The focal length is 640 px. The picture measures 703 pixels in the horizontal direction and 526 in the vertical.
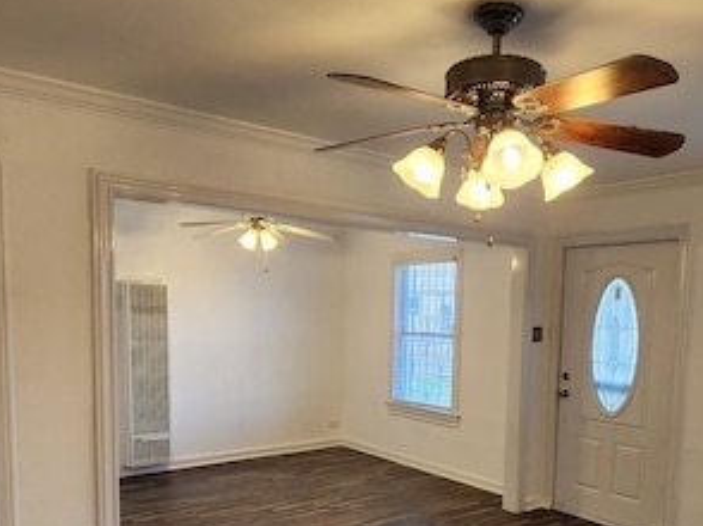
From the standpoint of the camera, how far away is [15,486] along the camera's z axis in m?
2.78

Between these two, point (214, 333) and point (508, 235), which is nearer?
point (508, 235)

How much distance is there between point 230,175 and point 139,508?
9.31 ft

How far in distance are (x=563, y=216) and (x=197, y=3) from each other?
3.38 metres

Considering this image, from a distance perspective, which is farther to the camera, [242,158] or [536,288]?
[536,288]

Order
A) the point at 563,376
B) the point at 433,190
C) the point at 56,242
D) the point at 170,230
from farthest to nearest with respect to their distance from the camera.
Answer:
the point at 170,230, the point at 563,376, the point at 56,242, the point at 433,190

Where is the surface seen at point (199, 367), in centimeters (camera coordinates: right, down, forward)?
(-142, 104, 619)

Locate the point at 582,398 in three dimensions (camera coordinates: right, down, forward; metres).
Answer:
(1.76, 1.04, 4.64)

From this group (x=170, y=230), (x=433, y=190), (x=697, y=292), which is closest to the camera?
(x=433, y=190)

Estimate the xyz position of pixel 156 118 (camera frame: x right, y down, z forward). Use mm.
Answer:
(-888, -636, 3243)

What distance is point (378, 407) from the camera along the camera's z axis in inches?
256

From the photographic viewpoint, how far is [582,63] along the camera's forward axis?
99.2 inches

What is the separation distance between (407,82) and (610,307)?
260 centimetres

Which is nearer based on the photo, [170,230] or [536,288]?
[536,288]

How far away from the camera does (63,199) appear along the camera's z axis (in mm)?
3012

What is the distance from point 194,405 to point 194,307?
3.06ft

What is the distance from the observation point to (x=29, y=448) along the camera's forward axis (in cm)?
284

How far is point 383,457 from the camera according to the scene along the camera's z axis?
6304 millimetres

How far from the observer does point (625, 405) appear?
4338 mm

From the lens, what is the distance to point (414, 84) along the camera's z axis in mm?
2833

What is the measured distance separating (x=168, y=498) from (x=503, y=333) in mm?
3052

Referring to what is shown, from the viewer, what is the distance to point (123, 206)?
5980 mm

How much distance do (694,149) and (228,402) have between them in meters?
4.61
